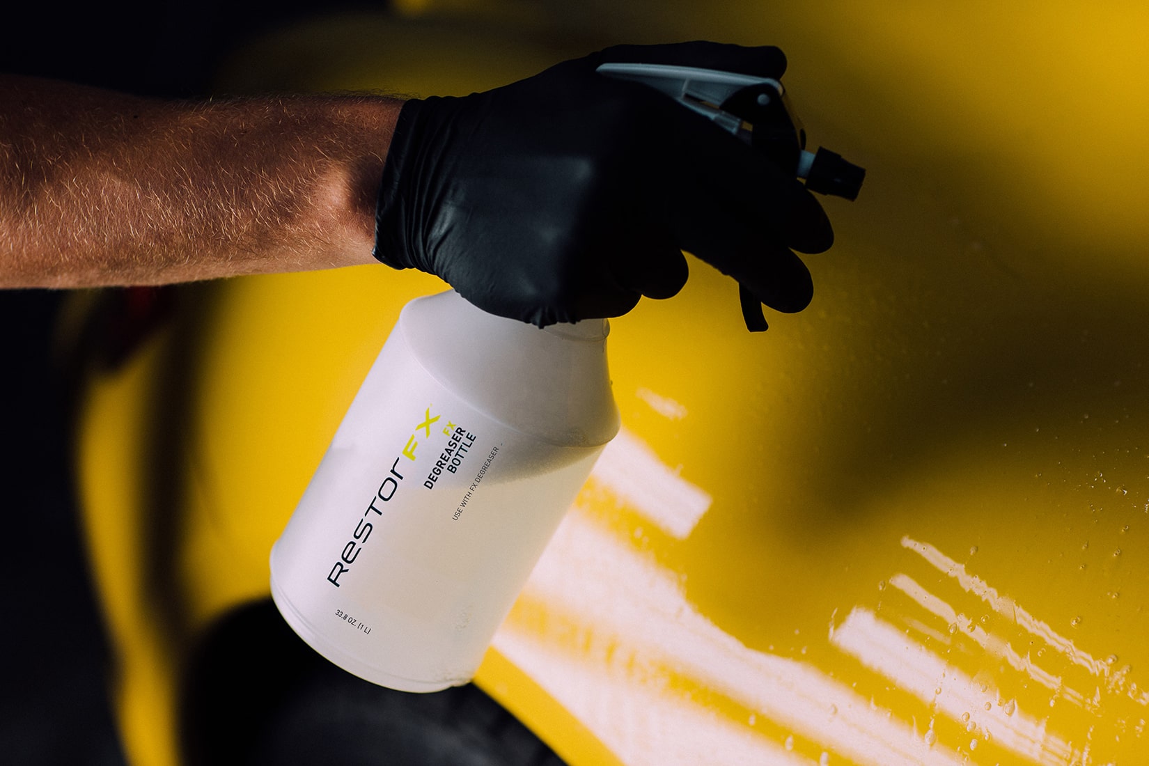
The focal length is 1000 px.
[request] What is the longest measurement of the white plastic spray bottle at (473, 450)? Round it.
[reply] Roughly 32 cm.
[request] How much is the distance from the black nitrile glove at (592, 194) to the white plastic spray bottle at (473, 450)? Round it.
[reply] Roughly 12 cm.
[request] How much jaw opening does the black nitrile glove require? Round it.
[reply] Roughly 10 cm.
[request] What would you say the width of the white plastic spray bottle at (473, 450) is? Round it.
[reply] Roughly 11 cm.
